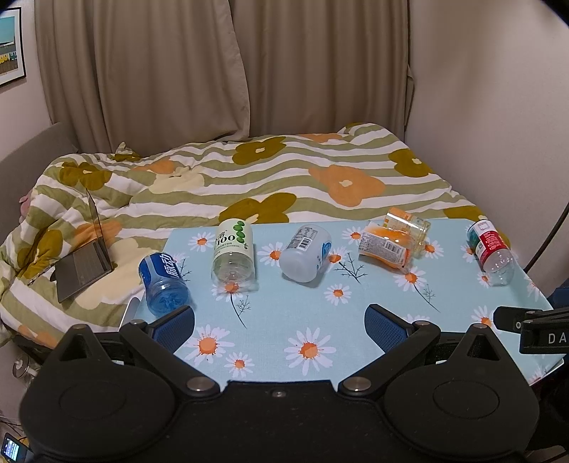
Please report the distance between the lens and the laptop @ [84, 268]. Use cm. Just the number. 67.4
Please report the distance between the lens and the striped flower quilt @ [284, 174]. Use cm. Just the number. 93.7
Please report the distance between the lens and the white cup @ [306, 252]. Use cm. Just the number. 35.9
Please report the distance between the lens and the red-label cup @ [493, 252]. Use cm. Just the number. 34.5
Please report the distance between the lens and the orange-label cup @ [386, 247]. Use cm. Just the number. 37.7
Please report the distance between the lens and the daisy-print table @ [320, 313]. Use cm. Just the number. 34.8
